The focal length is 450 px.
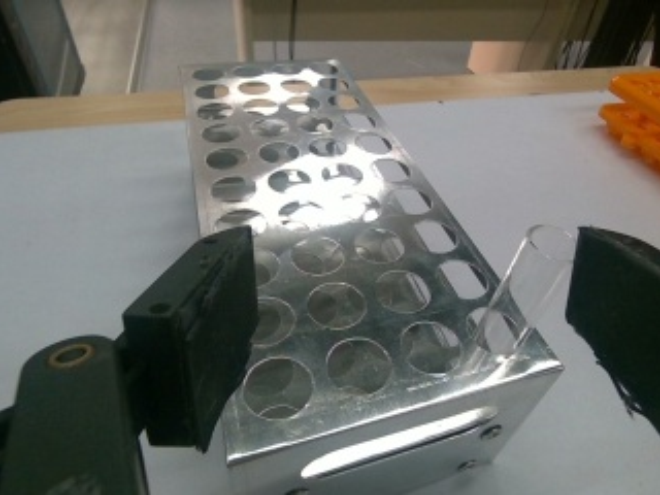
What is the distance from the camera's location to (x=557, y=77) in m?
0.539

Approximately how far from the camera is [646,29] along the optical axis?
1255 mm

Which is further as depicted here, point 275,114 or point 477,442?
point 275,114

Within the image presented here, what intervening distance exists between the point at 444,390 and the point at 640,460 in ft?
0.419

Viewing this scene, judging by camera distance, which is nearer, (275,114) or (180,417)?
(180,417)

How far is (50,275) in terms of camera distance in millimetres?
251

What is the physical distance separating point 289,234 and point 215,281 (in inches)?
3.65

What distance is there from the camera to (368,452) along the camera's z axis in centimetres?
13.5

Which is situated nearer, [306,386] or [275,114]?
[306,386]

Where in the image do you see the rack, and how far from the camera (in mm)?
(322, 225), 175 mm

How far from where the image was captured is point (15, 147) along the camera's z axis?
33.9 cm

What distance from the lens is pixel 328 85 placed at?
0.883 ft

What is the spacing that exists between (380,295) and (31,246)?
8.61 inches

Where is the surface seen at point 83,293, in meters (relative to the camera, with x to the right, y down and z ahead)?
(-0.127, 0.024, 0.242)

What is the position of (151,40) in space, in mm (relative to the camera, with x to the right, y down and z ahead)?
(-898, -1051, 2340)

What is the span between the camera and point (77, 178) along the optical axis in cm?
31.4

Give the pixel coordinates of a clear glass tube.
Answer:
[529,287]

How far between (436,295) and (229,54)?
236.4cm

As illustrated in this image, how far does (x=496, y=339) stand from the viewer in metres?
0.134
